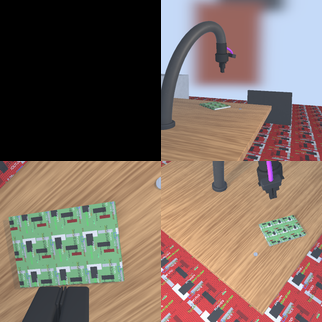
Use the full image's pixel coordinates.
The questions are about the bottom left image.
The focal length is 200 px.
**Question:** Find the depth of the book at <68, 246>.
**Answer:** Approximately 35.6 cm

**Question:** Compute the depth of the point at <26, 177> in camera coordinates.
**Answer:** Approximately 37.4 cm

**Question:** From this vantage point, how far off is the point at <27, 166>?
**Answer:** Approximately 37.1 cm

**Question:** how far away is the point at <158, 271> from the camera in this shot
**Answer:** Approximately 32.7 cm

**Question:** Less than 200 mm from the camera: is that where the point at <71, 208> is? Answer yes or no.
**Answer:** No

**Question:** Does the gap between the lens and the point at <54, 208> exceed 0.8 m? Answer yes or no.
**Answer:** No

